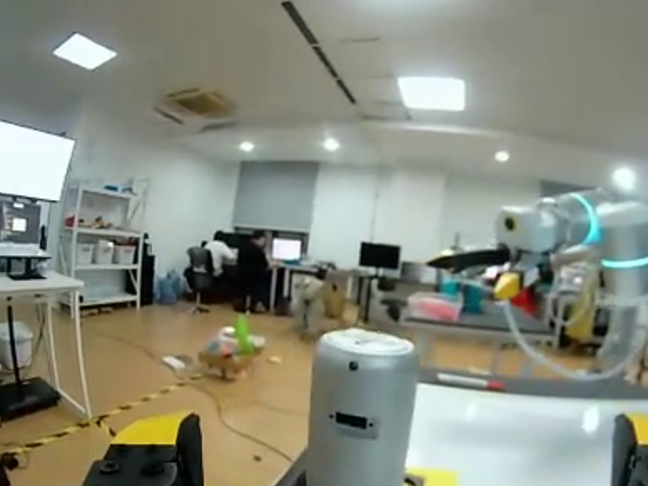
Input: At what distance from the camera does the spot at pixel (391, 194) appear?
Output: 4.938 m
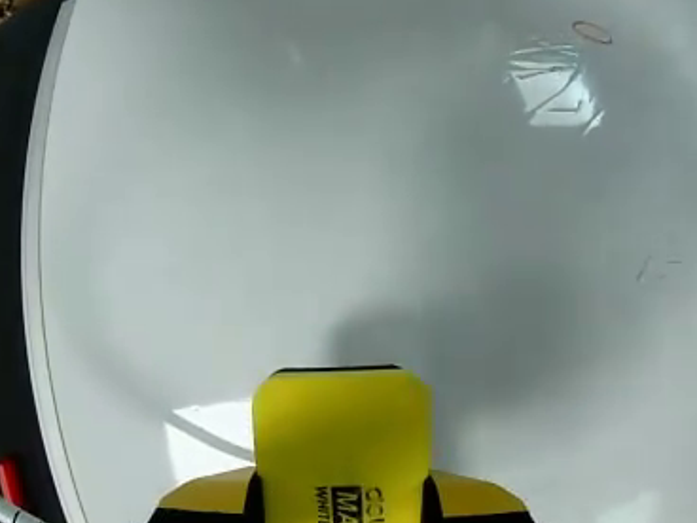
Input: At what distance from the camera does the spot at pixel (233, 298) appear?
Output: 0.174 m
